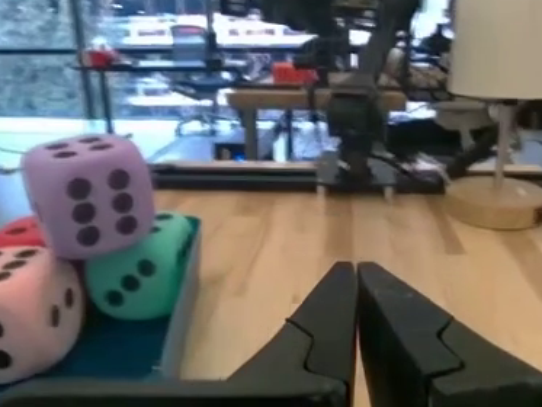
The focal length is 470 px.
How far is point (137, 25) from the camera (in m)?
4.477
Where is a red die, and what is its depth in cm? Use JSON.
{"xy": [21, 234], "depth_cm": 40.4}
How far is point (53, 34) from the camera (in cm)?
455.0
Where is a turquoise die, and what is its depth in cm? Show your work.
Pixel: (134, 275)
Edges: (98, 307), (187, 248)
Size in the image = sqrt((187 - 98)**2 + (307 - 248)**2) = 107 px
Physical size ~ 9.2 cm
Distance = focal length * physical size / size in the image = 470 * 9.2 / 107 = 40.4 cm
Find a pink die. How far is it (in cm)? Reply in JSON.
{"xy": [2, 304], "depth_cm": 32.0}
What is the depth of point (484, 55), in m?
0.564
